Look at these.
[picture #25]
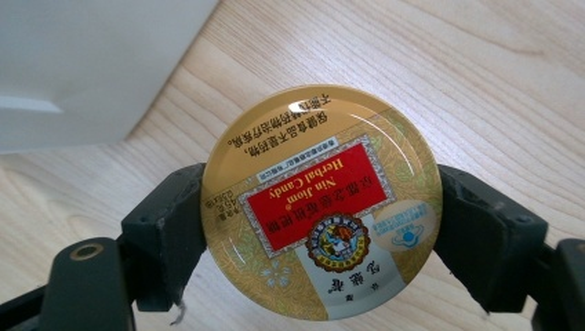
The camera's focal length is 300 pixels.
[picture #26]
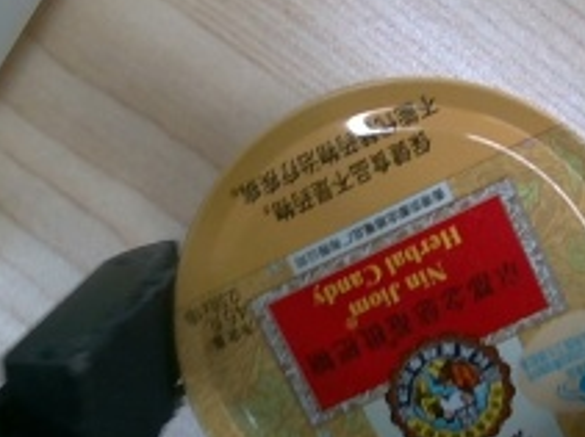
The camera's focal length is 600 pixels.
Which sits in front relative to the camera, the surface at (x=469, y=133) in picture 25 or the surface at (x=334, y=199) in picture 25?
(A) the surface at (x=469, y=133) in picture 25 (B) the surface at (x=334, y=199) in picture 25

(B)

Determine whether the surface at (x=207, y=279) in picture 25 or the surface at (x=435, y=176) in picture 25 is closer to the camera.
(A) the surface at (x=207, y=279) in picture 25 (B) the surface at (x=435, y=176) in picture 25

(B)

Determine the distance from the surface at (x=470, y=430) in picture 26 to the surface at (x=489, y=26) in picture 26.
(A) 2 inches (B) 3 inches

(B)

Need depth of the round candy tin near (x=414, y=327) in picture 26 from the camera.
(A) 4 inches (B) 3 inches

(B)

